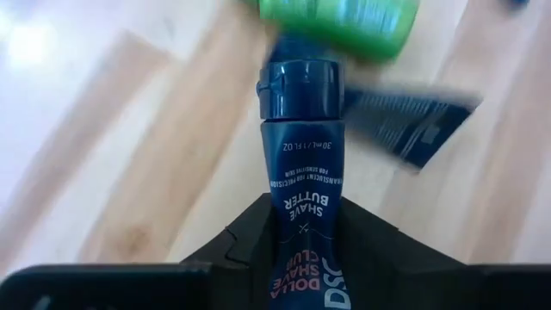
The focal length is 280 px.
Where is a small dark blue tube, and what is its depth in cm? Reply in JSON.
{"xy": [299, 87], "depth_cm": 8.7}
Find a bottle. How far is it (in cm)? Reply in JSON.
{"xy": [362, 26], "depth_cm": 13.4}
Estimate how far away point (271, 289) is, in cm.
8.5
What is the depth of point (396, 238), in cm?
7.0
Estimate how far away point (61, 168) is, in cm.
14.7
